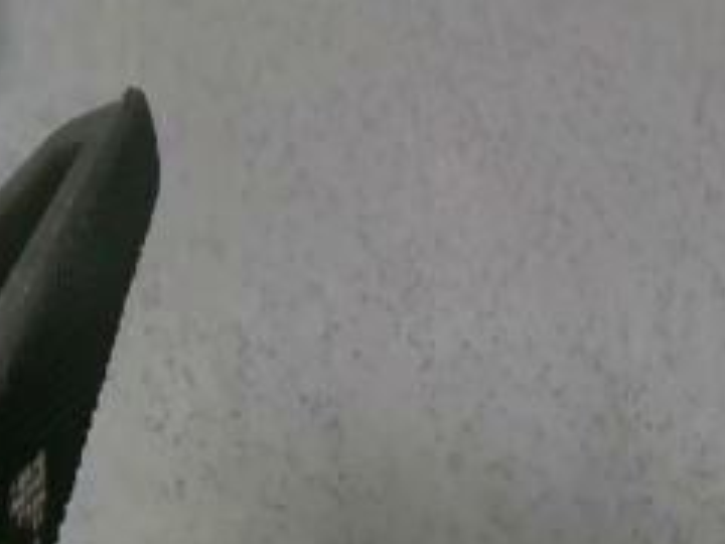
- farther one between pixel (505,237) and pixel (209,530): pixel (505,237)
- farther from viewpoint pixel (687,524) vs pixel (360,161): pixel (360,161)
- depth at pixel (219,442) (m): 0.418
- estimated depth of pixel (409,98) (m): 0.538
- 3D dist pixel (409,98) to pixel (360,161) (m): 0.054
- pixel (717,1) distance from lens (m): 0.589
